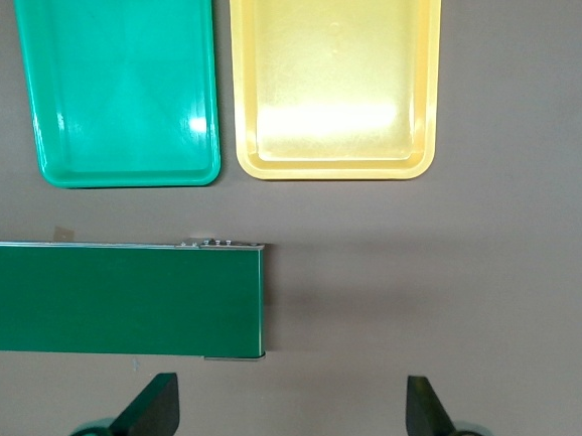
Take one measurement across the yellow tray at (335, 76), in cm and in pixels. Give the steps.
True size ≈ 26.1 cm
Opposite edges: (235, 89), (436, 89)
Apparent size = 436 - 235 = 201 px
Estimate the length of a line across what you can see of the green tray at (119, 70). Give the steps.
True size ≈ 24.8 cm
Opposite edges: (29, 94), (214, 90)
Apparent size = √((214 - 29)² + (94 - 90)²) = 185 px
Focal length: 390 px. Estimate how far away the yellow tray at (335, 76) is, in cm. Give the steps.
Depth = focal length · true size / apparent size = 390 · 26.1 / 201 = 50.6 cm
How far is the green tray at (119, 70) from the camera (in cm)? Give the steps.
Depth = focal length · true size / apparent size = 390 · 24.8 / 185 = 52.3 cm
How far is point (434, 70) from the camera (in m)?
0.496
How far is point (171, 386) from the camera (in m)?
0.143
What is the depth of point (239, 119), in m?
0.517
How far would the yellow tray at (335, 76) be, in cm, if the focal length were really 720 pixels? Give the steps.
Depth = focal length · true size / apparent size = 720 · 26.1 / 201 = 93.5 cm
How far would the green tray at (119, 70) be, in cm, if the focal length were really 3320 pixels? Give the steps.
Depth = focal length · true size / apparent size = 3320 · 24.8 / 185 = 445.1 cm
